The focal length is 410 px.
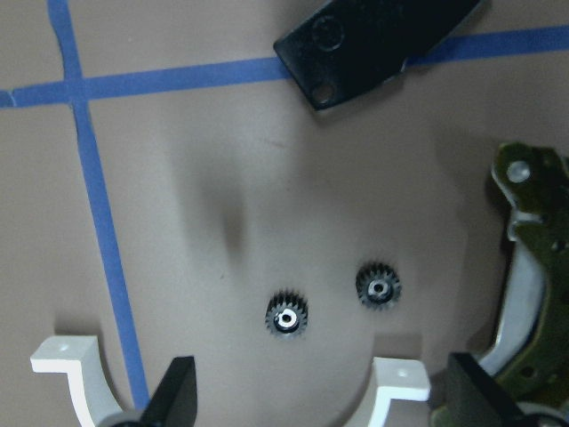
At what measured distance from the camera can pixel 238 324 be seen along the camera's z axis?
0.727 feet

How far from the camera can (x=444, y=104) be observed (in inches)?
7.20

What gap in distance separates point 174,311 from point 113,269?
1.54 inches

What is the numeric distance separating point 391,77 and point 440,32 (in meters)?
0.025

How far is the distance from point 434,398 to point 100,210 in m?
0.205

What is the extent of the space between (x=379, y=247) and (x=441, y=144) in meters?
0.057

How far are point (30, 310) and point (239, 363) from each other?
119mm

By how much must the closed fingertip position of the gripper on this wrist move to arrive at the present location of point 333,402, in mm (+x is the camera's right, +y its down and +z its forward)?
(14, 49, 73)

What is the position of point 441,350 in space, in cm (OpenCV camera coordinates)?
(8.2, 7.4, 21.9)

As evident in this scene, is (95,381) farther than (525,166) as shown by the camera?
Yes

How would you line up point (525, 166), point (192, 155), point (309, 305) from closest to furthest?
point (525, 166) < point (192, 155) < point (309, 305)

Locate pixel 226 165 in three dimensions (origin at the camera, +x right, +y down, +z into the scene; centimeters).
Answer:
(-3.0, -2.2, 19.7)

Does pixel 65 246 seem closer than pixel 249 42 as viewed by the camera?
No

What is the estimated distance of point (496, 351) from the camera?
190 millimetres

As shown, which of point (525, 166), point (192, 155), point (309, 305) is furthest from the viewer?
point (309, 305)

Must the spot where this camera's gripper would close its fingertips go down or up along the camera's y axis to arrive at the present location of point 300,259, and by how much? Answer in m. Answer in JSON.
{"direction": "up", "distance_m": 0.035}

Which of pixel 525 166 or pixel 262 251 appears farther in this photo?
pixel 262 251

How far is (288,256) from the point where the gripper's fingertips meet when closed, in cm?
6.2

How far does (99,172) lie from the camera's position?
0.201m

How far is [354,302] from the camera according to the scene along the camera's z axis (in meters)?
0.214

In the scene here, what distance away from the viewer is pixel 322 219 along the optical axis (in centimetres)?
20.3

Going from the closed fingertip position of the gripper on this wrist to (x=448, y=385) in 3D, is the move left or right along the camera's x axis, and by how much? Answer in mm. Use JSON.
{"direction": "right", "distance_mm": 45}

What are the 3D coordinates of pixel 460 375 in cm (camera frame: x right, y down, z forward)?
(5.6, 5.3, 13.4)

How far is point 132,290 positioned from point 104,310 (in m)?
0.021

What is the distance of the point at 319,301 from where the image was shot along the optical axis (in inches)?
8.48

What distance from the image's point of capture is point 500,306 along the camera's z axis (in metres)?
0.210

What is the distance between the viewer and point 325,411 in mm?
236
